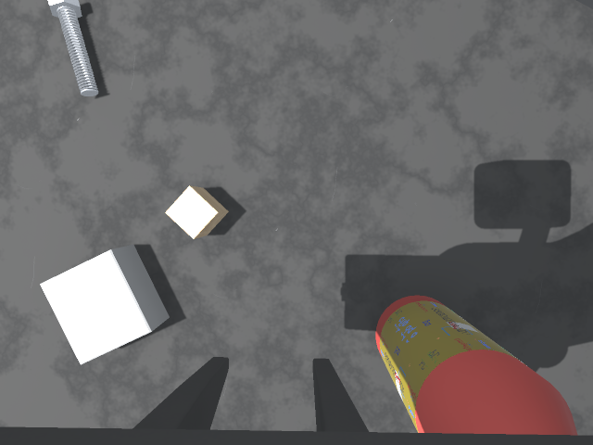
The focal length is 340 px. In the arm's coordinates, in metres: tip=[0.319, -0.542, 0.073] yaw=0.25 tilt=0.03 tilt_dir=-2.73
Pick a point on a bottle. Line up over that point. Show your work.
Bottle: pixel (463, 375)
Spot straight below the gripper: (289, 288)
Error right in the picture ≈ 0.080 m
Error up in the picture ≈ -0.008 m
Picture right, in the arm's axes = (cos(yaw), sin(yaw)) = (cos(0.25), sin(0.25)) = (0.969, 0.247)
Picture up, in the arm's axes = (-sin(yaw), cos(yaw)) = (-0.247, 0.969)
Move = error right × picture right + error up × picture up = 0.080 × (0.969, 0.247) + (-0.008) × (-0.247, 0.969) = (0.079, 0.012) m
New position = tip + move = (0.319, -0.542) + (0.079, 0.012) = (0.398, -0.530) m
Distance to move = √(0.079² + 0.012²) = 0.080 m
Lined up to begin with (within 0.02 m)? 0.080 ≥ 0.02, so no
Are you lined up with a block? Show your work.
Block: pixel (196, 211)
Spot straight below the gripper: (289, 288)
Error right in the picture ≈ -0.061 m
Error up in the picture ≈ 0.058 m
Picture right, in the arm's axes = (cos(yaw), sin(yaw)) = (cos(0.25), sin(0.25)) = (0.969, 0.247)
Picture up, in the arm's axes = (-sin(yaw), cos(yaw)) = (-0.247, 0.969)
Move = error right × picture right + error up × picture up = -0.061 × (0.969, 0.247) + 0.058 × (-0.247, 0.969) = (-0.073, 0.041) m
New position = tip + move = (0.319, -0.542) + (-0.073, 0.041) = (0.246, -0.501) m
Distance to move = √((-0.073)² + 0.041²) = 0.084 m
Lined up (within 0.02 m)? 0.084 ≥ 0.02, so no
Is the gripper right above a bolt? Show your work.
Bolt: pixel (75, 44)
Spot straight below the gripper: (289, 288)
Error right in the picture ≈ -0.153 m
Error up in the picture ≈ 0.175 m
Picture right, in the arm's axes = (cos(yaw), sin(yaw)) = (cos(0.25), sin(0.25)) = (0.969, 0.247)
Picture up, in the arm's axes = (-sin(yaw), cos(yaw)) = (-0.247, 0.969)
Move = error right × picture right + error up × picture up = -0.153 × (0.969, 0.247) + 0.175 × (-0.247, 0.969) = (-0.191, 0.132) m
New position = tip + move = (0.319, -0.542) + (-0.191, 0.132) = (0.128, -0.410) m
Distance to move = √((-0.191)² + 0.132²) = 0.232 m
Lined up (within 0.02 m)? 0.232 ≥ 0.02, so no
